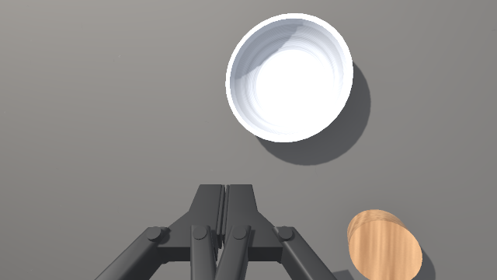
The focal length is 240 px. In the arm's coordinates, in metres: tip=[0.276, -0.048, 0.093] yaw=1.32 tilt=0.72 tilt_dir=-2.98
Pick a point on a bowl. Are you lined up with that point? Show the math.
Bowl: at (289, 78)
Where the gripper would land if it went straight down: (271, 169)
Offset right in the picture ≈ 0.015 m
Offset up in the picture ≈ 0.064 m
Picture right, in the arm's axes = (cos(yaw), sin(yaw)) = (cos(1.32), sin(1.32)) = (0.248, 0.969)
Picture up, in the arm's axes = (-sin(yaw), cos(yaw)) = (-0.969, 0.248)
Move = offset right × picture right + offset up × picture up = 0.015 × (0.248, 0.969) + 0.064 × (-0.969, 0.248) = (-0.058, 0.030) m
New position = tip + move = (0.276, -0.048) + (-0.058, 0.030) = (0.218, -0.018) m
Length of the move = √((-0.058)² + 0.030²) = 0.065 m
Lined up (within 0.02 m)? 0.065 ≥ 0.02, so no
